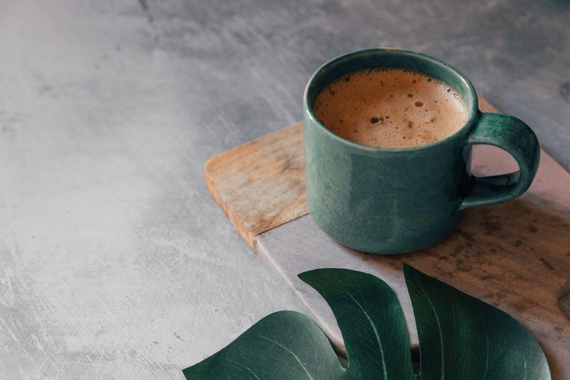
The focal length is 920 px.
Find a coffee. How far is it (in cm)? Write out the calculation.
Pixel: (390, 108)
Edges: (313, 104), (467, 111)
Apparent size = sqrt((467 - 313)^2 + (111 - 104)^2) = 154 px
True size ≈ 7.9 cm
Depth = focal length * true size / apparent size = 920 * 7.9 / 154 = 47.2 cm
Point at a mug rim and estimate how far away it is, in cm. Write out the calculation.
Pixel: (393, 50)
Edges: (303, 97), (477, 103)
Apparent size = sqrt((477 - 303)^2 + (103 - 97)^2) = 174 px
True size ≈ 8.4 cm
Depth = focal length * true size / apparent size = 920 * 8.4 / 174 = 44.4 cm
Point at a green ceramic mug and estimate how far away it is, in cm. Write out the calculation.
Pixel: (408, 173)
Edges: (306, 180), (539, 151)
Apparent size = sqrt((539 - 306)^2 + (180 - 151)^2) = 235 px
True size ≈ 11.4 cm
Depth = focal length * true size / apparent size = 920 * 11.4 / 235 = 44.6 cm
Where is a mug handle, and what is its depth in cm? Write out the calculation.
Pixel: (512, 144)
Edges: (491, 204), (514, 117)
Apparent size = sqrt((514 - 491)^2 + (204 - 117)^2) = 90 px
True size ≈ 4.2 cm
Depth = focal length * true size / apparent size = 920 * 4.2 / 90 = 42.9 cm
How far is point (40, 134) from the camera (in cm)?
60.1
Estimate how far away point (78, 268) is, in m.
0.509
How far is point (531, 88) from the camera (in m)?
0.605
